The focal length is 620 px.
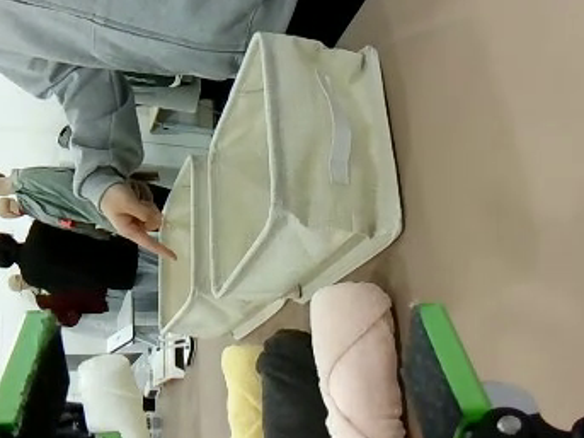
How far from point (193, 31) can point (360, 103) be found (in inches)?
10.88

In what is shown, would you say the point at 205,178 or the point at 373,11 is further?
the point at 205,178

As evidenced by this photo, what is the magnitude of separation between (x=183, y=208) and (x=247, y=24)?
1.283 feet

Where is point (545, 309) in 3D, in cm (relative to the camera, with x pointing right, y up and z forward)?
(17.3, -6.4, 39.7)

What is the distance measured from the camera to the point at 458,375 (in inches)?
4.46

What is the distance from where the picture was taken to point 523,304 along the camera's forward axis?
418mm

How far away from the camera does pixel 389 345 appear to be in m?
0.55

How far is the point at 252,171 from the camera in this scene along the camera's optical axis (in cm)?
84.0

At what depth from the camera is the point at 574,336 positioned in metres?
0.37

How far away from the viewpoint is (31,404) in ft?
0.35

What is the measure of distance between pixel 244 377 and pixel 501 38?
1.875 feet

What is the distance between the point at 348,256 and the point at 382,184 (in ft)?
0.28

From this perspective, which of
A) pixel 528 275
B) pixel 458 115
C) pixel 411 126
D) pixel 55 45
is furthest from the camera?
pixel 55 45

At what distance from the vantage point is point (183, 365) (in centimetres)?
248.5

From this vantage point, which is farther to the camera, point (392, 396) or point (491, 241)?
point (392, 396)

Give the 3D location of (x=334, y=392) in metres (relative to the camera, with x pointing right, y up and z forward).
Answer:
(0.039, -0.155, 0.536)

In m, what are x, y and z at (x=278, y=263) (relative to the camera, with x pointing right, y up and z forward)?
(-0.013, -0.045, 0.626)

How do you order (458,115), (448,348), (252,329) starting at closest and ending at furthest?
1. (448,348)
2. (458,115)
3. (252,329)

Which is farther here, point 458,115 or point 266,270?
point 266,270

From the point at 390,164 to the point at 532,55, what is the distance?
0.20 meters

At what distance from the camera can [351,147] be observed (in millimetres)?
581

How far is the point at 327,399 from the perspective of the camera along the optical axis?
54.2 centimetres

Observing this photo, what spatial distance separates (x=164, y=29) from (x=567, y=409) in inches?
24.91
